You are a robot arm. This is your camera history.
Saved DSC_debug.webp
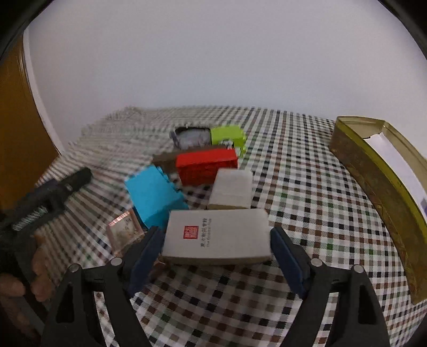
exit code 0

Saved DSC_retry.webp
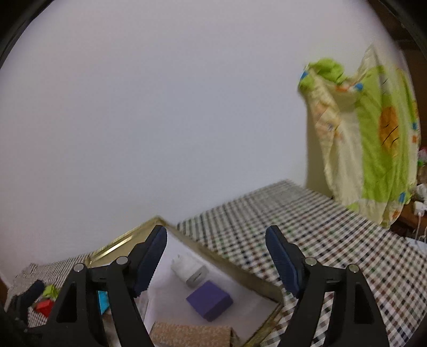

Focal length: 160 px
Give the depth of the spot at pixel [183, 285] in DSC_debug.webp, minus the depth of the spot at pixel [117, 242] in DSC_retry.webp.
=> -15.6 cm
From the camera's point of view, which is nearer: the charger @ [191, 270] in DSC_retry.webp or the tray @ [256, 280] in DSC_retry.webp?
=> the tray
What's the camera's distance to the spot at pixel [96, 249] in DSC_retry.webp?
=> ~33.9 cm
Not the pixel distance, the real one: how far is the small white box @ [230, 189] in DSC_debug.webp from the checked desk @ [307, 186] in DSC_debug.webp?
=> ~8.9 cm
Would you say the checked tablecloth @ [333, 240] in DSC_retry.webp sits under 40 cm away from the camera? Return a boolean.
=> true
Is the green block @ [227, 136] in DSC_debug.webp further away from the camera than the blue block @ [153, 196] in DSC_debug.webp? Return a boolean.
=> true
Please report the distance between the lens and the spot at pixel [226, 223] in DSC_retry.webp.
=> ~31.8 cm
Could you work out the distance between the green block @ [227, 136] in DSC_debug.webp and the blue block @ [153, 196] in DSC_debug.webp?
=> ~10.9 cm
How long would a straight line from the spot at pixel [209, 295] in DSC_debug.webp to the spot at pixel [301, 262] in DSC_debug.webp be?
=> ~7.2 cm
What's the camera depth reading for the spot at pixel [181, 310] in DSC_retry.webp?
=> ~15.5 cm
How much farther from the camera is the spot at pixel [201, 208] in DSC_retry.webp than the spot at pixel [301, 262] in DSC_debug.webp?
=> 31.4 cm
